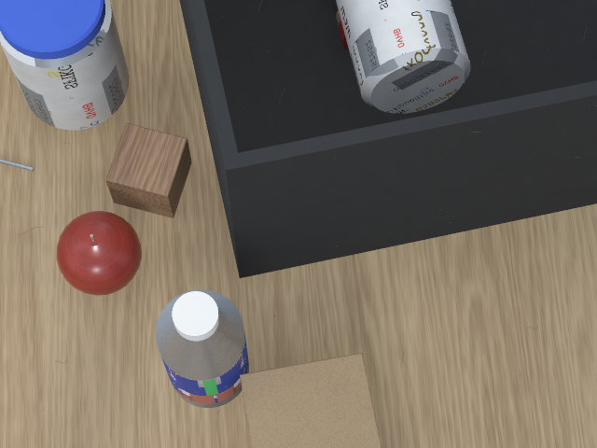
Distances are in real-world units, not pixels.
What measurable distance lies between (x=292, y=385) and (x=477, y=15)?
1.184 ft

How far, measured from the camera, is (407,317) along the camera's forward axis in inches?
40.06

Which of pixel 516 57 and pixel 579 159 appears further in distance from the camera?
pixel 516 57

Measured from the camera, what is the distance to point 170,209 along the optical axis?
3.364 feet

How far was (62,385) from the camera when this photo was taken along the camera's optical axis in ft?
3.277

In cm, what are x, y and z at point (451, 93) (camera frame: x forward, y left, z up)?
(96.8, -11.1, 9.4)

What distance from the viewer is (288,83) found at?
1081 millimetres

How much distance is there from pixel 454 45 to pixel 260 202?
0.179 m

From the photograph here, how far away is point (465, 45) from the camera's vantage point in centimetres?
109.3

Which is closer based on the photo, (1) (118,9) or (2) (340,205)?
(2) (340,205)

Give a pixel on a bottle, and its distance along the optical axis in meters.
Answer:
(202, 347), 0.880 meters

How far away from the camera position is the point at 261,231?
0.938 metres

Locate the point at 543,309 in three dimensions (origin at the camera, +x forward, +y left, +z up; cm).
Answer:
(102.0, -18.7, -6.5)

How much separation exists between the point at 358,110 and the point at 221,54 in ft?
0.400

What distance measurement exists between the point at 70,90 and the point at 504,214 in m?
0.342

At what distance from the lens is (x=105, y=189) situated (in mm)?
1053

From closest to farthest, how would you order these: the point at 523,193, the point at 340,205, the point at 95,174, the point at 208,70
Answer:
the point at 208,70, the point at 340,205, the point at 523,193, the point at 95,174

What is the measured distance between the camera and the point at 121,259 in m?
0.980
